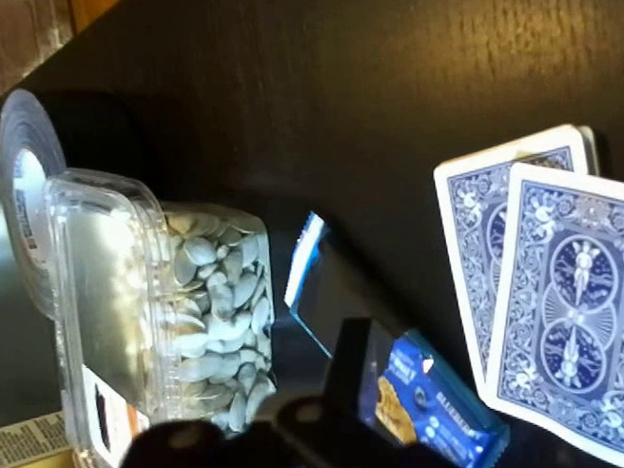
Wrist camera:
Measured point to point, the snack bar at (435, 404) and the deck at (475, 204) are 0.08 meters apart.
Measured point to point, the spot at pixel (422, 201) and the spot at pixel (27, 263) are 0.37 meters apart.
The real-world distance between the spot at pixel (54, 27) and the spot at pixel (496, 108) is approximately 2.62 meters.
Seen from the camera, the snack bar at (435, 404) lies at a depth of 0.26 meters.
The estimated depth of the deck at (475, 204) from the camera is 0.25 meters.
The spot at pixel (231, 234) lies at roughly 0.36 meters from the camera.
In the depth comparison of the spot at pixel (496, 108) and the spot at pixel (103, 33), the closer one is the spot at pixel (496, 108).
